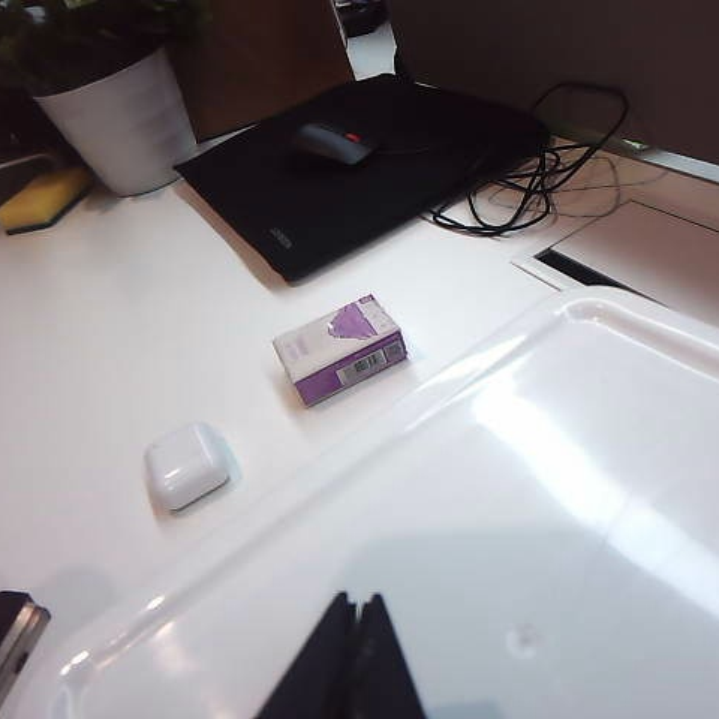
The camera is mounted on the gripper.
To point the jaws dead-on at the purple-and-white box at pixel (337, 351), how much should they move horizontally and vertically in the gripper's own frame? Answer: 52 mm to the left and 137 mm down
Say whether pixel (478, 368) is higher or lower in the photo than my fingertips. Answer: higher
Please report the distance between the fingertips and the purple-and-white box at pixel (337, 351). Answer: 335 mm
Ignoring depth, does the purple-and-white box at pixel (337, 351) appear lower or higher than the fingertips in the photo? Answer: higher
